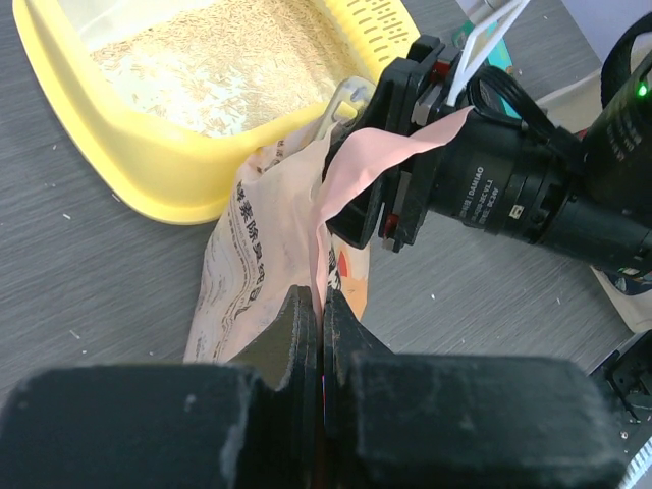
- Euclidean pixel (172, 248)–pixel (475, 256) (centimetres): 35.3
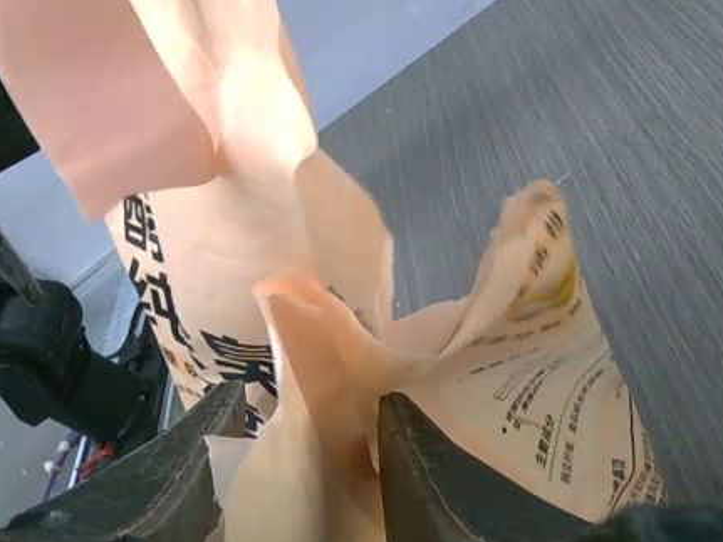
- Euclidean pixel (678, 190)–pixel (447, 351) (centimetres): 23.5
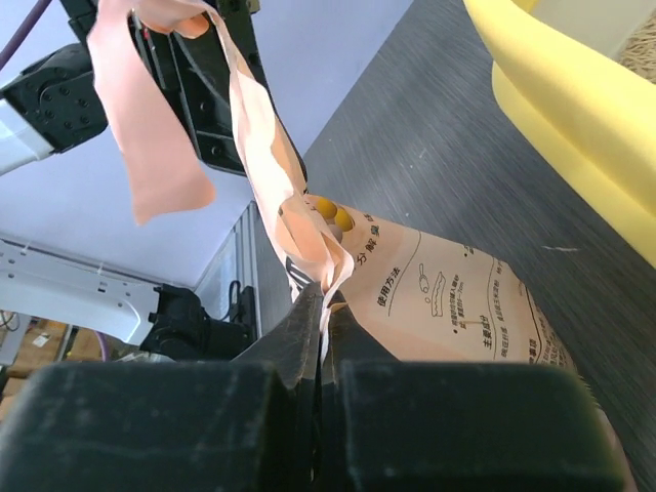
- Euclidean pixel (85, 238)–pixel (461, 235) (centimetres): 73.0
